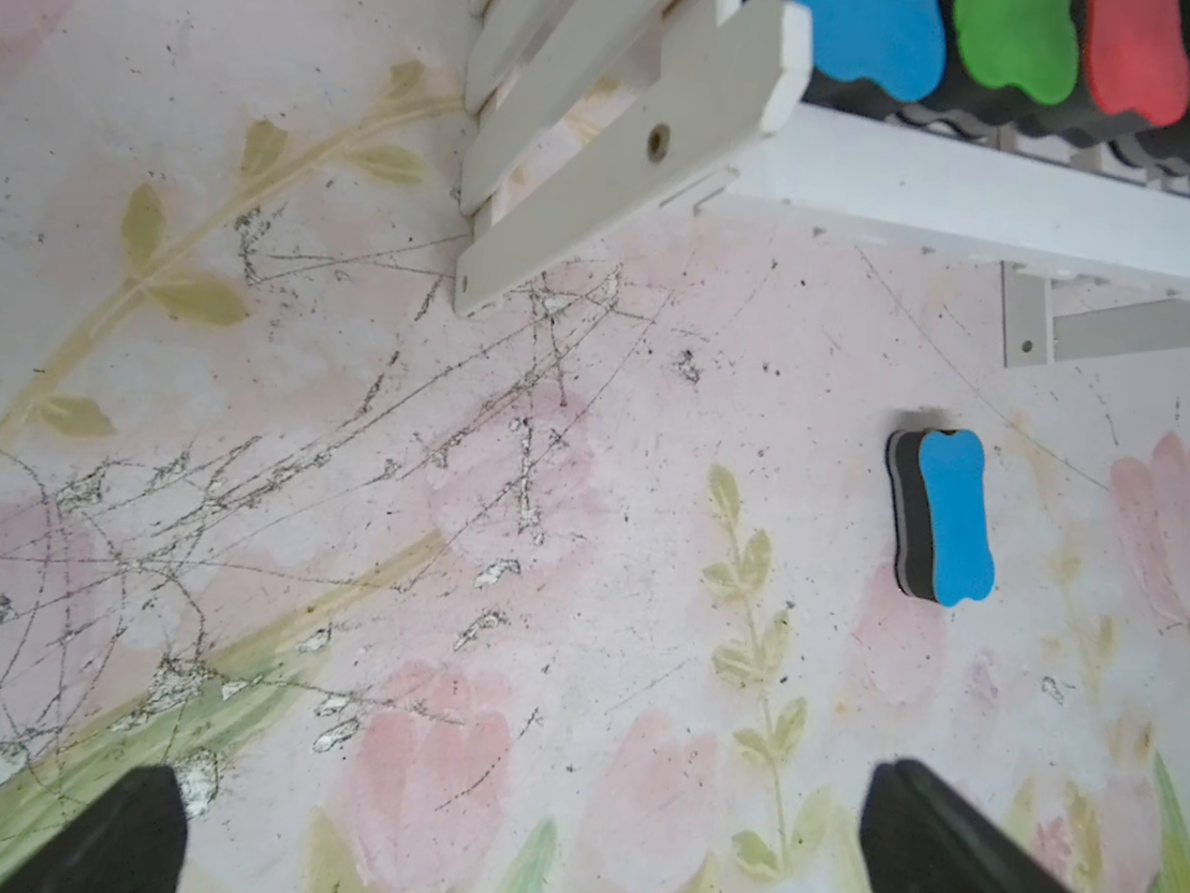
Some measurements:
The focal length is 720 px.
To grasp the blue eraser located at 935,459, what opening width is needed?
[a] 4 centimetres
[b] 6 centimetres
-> [a] 4 centimetres
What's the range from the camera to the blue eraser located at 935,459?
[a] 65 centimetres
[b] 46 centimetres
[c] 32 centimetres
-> [c] 32 centimetres
